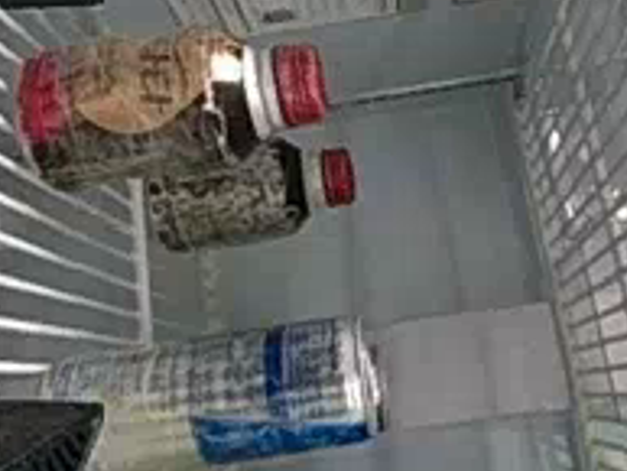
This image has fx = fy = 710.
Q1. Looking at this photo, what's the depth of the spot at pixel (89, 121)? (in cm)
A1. 29.6 cm

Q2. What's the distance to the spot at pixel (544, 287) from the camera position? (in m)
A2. 0.570 m

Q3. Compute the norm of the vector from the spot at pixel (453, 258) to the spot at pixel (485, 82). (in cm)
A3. 15.1 cm

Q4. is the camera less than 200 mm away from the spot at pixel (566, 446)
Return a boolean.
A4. False

